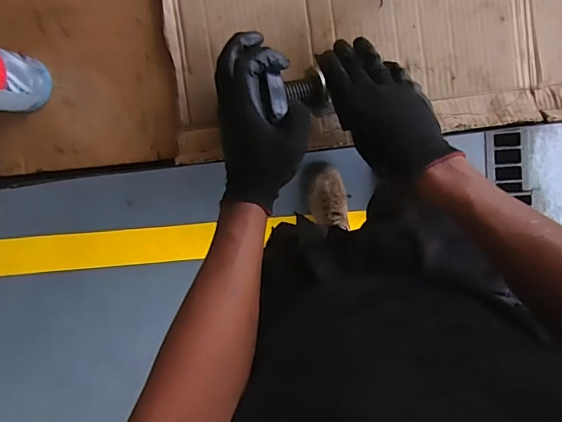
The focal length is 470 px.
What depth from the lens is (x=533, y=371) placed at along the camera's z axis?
281 millimetres

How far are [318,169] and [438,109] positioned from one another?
830mm

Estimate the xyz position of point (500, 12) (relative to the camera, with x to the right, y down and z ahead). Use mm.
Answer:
(269, -242, 527)

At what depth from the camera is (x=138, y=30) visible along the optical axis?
57.2 cm

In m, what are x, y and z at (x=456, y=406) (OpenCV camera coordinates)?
(0.109, 0.119, 0.288)

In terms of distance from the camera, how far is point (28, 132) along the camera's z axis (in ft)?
1.97

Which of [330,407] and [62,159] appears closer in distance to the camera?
[330,407]

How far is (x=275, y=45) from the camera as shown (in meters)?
0.56

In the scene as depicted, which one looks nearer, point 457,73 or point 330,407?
point 330,407

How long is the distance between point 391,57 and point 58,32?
1.300ft

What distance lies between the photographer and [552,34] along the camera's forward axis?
1.740ft

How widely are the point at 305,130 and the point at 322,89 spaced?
68 millimetres

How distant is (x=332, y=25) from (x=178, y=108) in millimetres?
211

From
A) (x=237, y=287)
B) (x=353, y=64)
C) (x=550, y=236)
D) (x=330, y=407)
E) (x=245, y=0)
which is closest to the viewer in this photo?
(x=330, y=407)

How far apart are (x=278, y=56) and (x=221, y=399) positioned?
306 millimetres

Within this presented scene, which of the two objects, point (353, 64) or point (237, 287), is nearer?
point (237, 287)

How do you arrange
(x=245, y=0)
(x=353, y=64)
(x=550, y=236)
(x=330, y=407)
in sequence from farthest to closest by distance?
1. (x=245, y=0)
2. (x=353, y=64)
3. (x=550, y=236)
4. (x=330, y=407)

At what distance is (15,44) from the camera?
0.58 m

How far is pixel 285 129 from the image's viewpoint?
0.47 metres

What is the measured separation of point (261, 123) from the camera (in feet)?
1.53

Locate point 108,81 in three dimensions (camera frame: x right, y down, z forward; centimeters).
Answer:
(-20.2, -15.6, 58.1)

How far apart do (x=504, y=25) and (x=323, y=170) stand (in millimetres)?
865

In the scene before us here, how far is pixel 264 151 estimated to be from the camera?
0.48 metres
